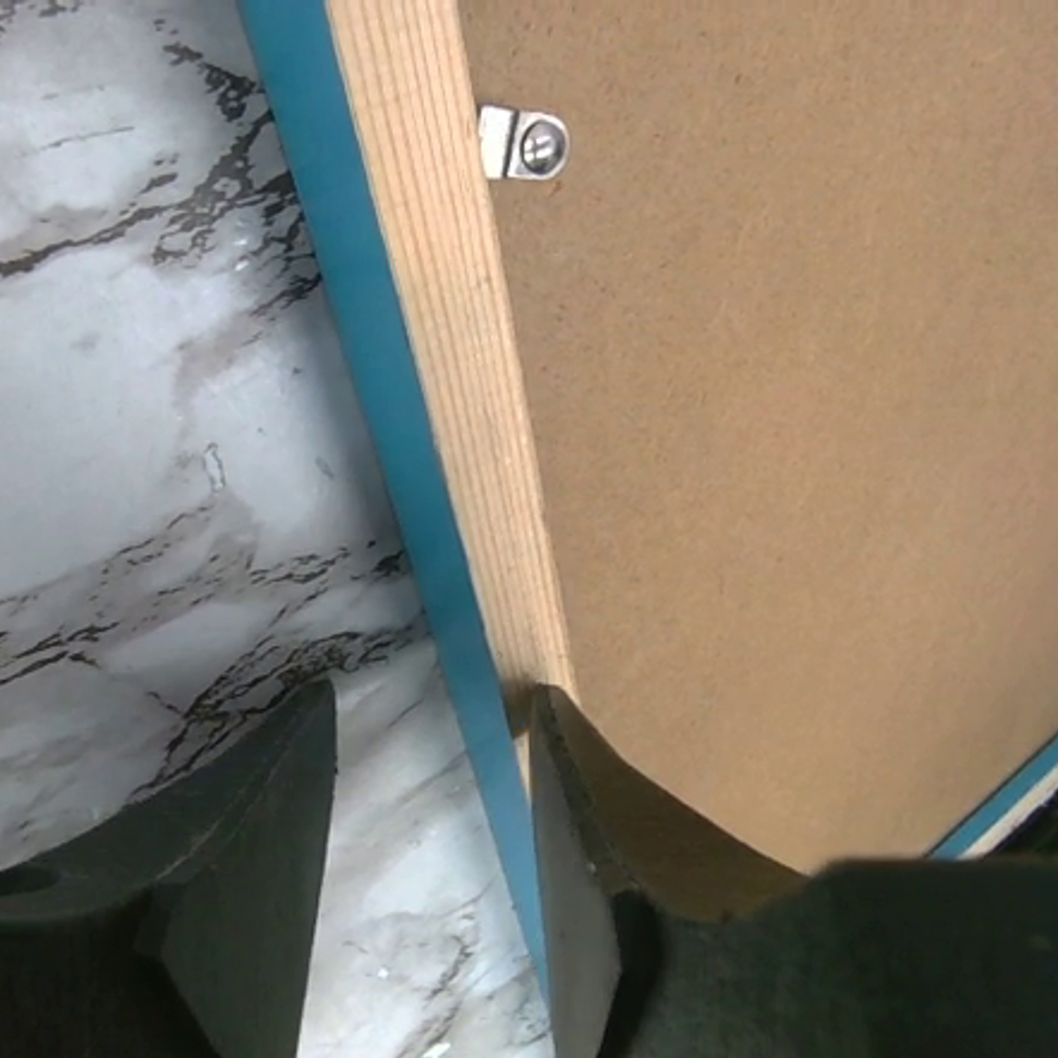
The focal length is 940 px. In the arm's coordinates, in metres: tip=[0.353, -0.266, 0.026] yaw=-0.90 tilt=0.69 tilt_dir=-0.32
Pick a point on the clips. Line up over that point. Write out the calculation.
Clips: pixel (523, 144)
Spot straight below the gripper: (390, 669)
Offset right in the picture ~ 0.016 m
Offset up in the picture ~ 0.081 m
Picture right, in the arm's axes = (cos(yaw), sin(yaw)) = (cos(-0.90), sin(-0.90)) = (0.622, -0.783)
Picture up, in the arm's axes = (-sin(yaw), cos(yaw)) = (0.783, 0.622)
Move = offset right * picture right + offset up * picture up = 0.016 * (0.622, -0.783) + 0.081 * (0.783, 0.622) = (0.073, 0.038) m
New position = tip + move = (0.353, -0.266) + (0.073, 0.038) = (0.426, -0.228) m
Distance to move = sqrt(0.073**2 + 0.038**2) = 0.082 m
Lined up before moving (within 0.02 m)? 0.082 >= 0.02, so no
